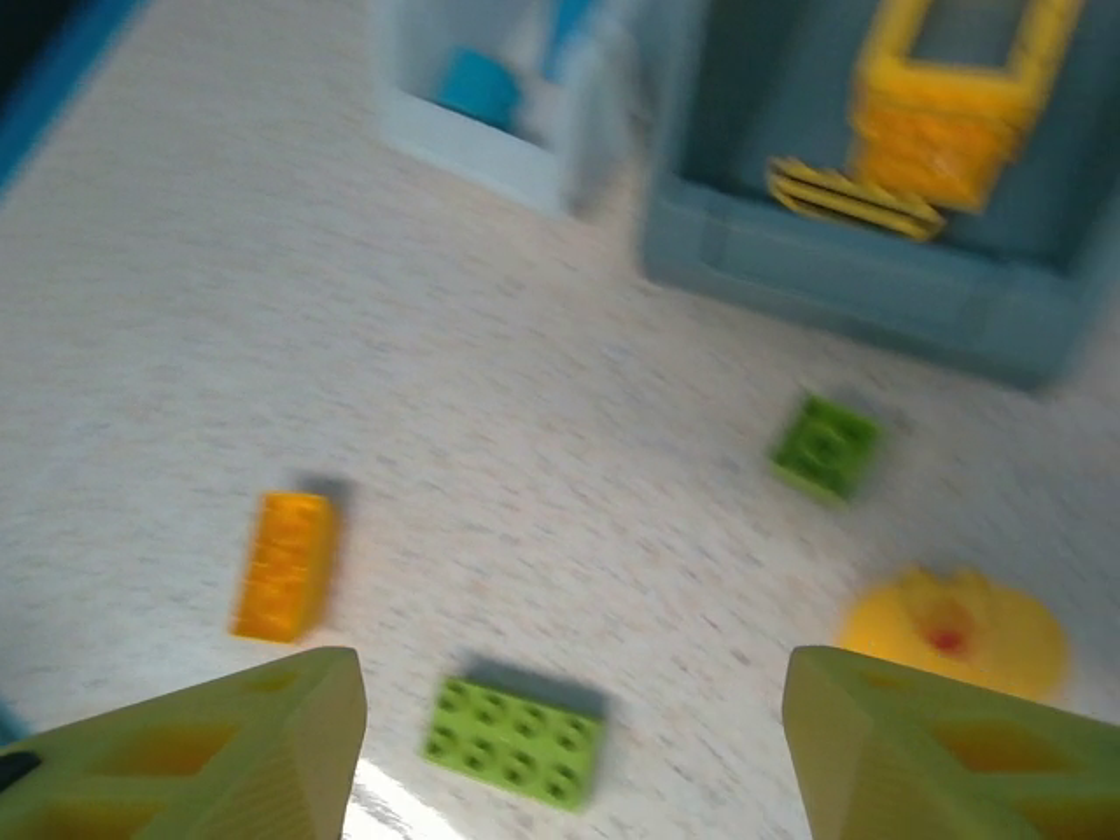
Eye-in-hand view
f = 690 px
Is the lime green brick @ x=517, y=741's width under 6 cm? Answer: Yes
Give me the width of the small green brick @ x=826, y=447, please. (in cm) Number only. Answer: 3.2
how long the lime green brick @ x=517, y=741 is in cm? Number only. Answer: 6.3
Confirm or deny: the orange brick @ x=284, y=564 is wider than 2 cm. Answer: Yes
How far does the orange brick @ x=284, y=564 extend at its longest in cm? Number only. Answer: 6.4
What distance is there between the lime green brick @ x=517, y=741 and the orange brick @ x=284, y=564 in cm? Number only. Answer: 12.7
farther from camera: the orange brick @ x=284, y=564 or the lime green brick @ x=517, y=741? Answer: orange brick
